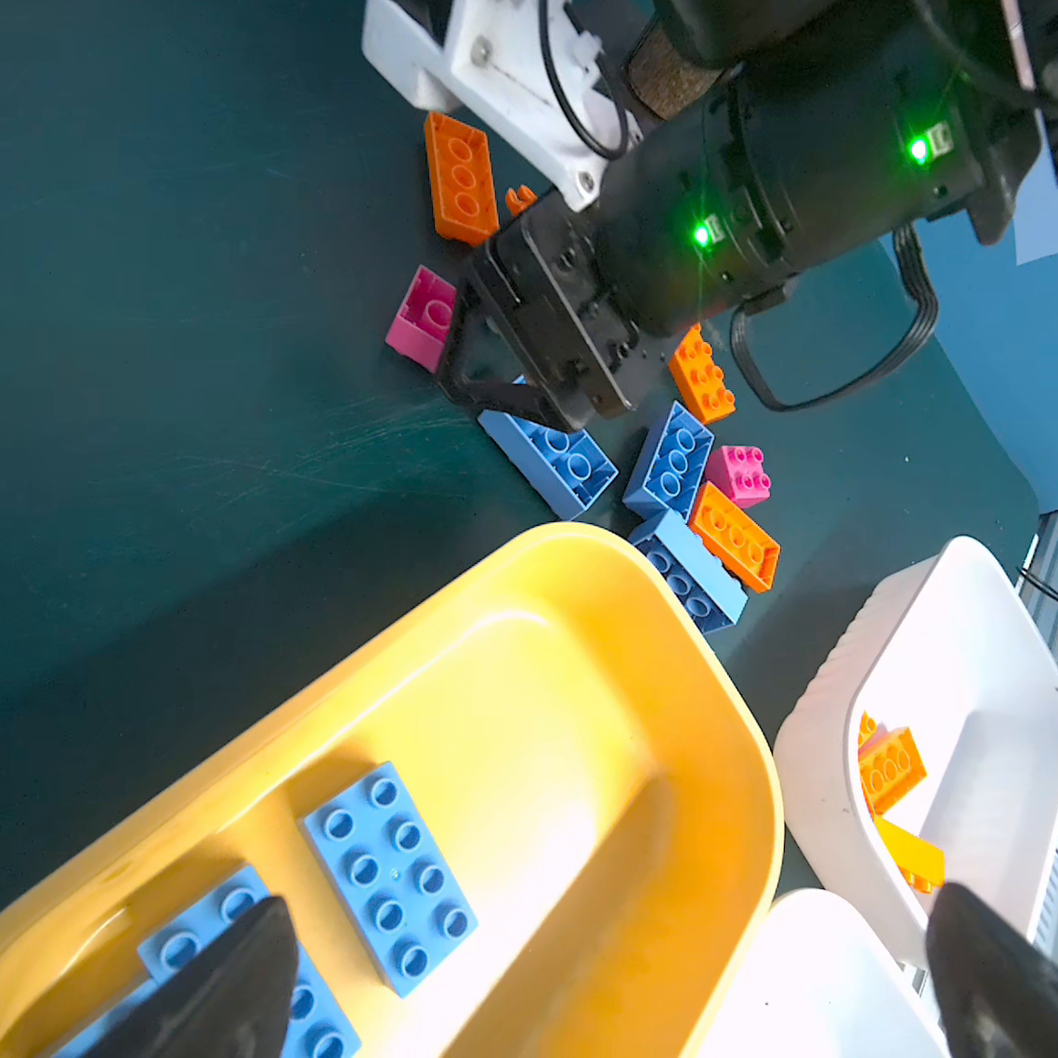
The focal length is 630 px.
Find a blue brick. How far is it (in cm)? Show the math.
Location: (377, 851)
Edges: (343, 791), (439, 963)
Size in the image = sqrt((439 - 343)**2 + (963 - 791)**2) = 197 px
True size ~ 6.1 cm
Distance = focal length * true size / size in the image = 630 * 6.1 / 197 = 19.5 cm
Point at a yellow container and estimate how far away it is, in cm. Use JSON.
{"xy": [544, 696], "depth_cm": 27.8}
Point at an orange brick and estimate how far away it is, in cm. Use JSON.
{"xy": [464, 204], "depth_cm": 32.3}
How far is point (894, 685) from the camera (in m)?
0.426
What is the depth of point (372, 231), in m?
0.295
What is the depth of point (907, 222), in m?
0.155
